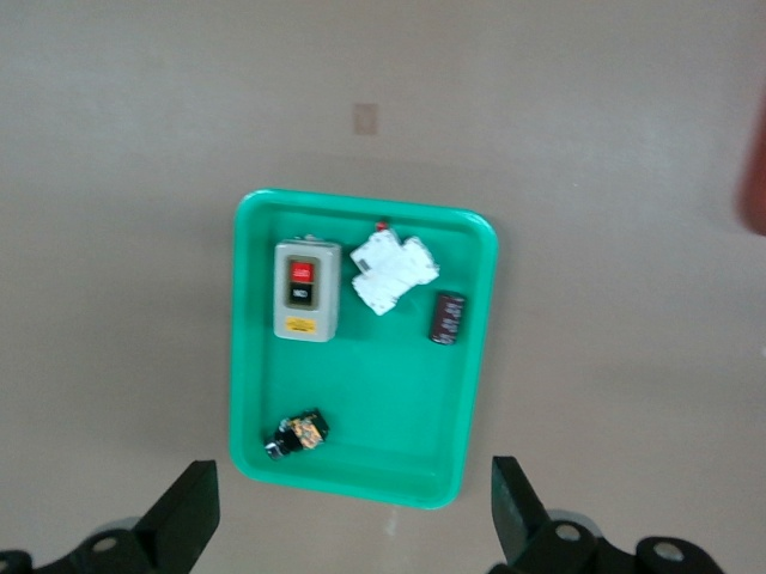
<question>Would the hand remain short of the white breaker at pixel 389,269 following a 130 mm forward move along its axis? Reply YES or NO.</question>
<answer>YES</answer>
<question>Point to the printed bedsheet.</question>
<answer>I can't see the printed bedsheet here.</answer>
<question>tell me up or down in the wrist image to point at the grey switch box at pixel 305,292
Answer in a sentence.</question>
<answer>Aiming the end effector at the grey switch box at pixel 305,292 requires, in the camera image, a move up.</answer>
